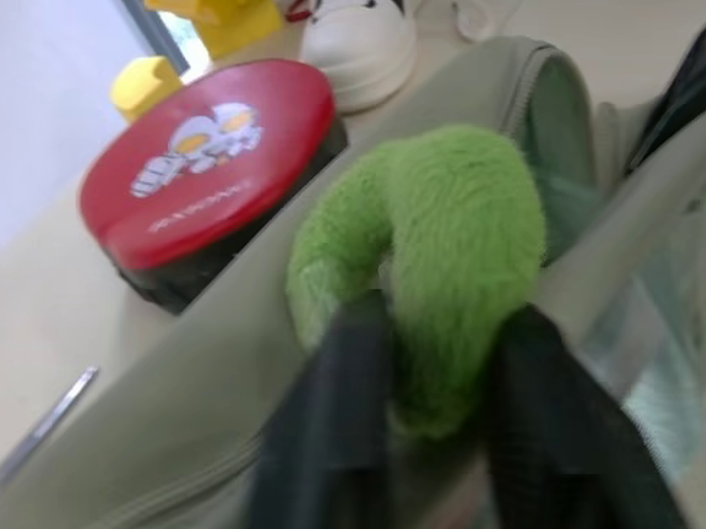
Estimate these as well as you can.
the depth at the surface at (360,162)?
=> 109 mm
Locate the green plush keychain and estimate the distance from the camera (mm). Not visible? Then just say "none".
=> (440,268), 78 mm
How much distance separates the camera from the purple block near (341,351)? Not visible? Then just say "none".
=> none
